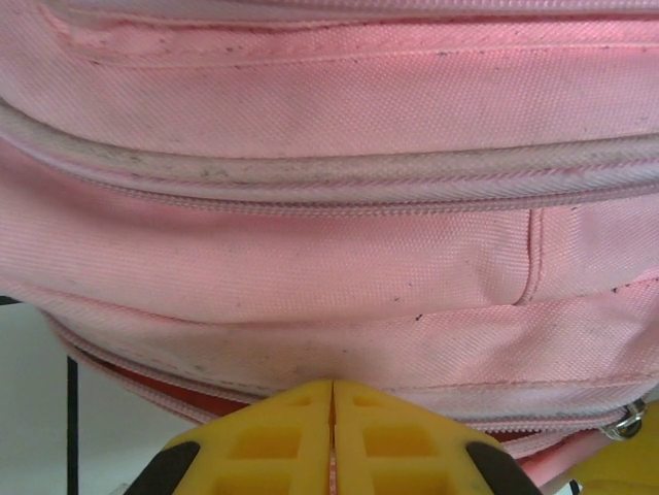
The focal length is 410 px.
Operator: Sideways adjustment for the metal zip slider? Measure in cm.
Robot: That's 7.4 centimeters right.
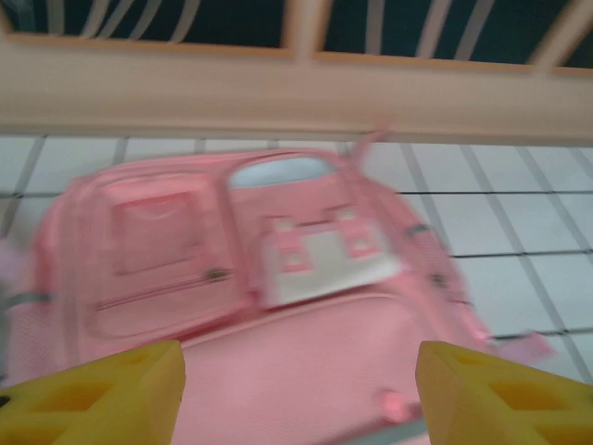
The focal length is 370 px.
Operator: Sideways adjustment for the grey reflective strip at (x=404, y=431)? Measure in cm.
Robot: That's 6.5 centimeters right.
